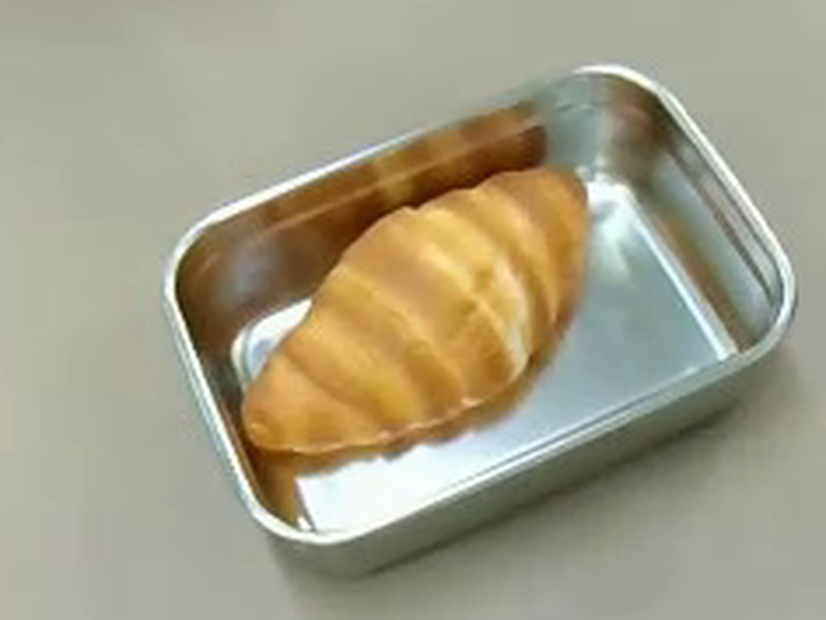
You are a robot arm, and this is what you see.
Which vertical edge of the frame is the closest one to the tray located at column 687, row 285, left or right?
=> right
Where would you grab the tray located at column 687, row 285, its left or right side, to pull it out toward the nearest side edge of the image?
=> right
